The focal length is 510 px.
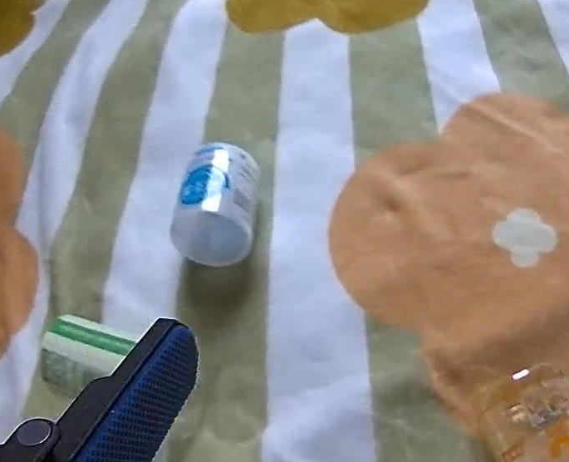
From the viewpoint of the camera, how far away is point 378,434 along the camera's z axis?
0.963ft

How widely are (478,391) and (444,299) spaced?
6.9cm

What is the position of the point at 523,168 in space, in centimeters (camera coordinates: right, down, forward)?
(18.9, -4.9, 37.4)

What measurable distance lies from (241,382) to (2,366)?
0.725 feet

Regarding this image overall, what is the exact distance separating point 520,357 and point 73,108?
49.7 centimetres

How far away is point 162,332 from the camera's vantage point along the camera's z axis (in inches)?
4.59

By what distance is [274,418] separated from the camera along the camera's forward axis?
32.0cm

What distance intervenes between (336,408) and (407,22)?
39.2 centimetres

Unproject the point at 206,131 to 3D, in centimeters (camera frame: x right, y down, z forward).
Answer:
(-7.6, -9.2, 47.7)

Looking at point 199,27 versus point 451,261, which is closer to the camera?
point 451,261

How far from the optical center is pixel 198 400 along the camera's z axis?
1.133 feet

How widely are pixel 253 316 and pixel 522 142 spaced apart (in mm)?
258

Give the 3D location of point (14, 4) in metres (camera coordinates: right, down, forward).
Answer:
(-0.438, -0.321, 0.656)

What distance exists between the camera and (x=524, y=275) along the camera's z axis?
326 mm

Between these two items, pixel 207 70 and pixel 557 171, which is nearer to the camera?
pixel 557 171

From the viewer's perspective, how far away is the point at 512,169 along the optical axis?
0.376 m

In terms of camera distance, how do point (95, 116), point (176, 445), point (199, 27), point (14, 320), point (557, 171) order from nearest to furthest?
1. point (176, 445)
2. point (557, 171)
3. point (14, 320)
4. point (95, 116)
5. point (199, 27)

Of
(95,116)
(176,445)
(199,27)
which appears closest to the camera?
(176,445)

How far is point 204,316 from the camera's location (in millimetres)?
374

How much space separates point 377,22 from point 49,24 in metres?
0.461

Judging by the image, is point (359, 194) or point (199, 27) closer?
point (359, 194)

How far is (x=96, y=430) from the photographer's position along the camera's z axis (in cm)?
8.7

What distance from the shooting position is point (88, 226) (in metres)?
0.447
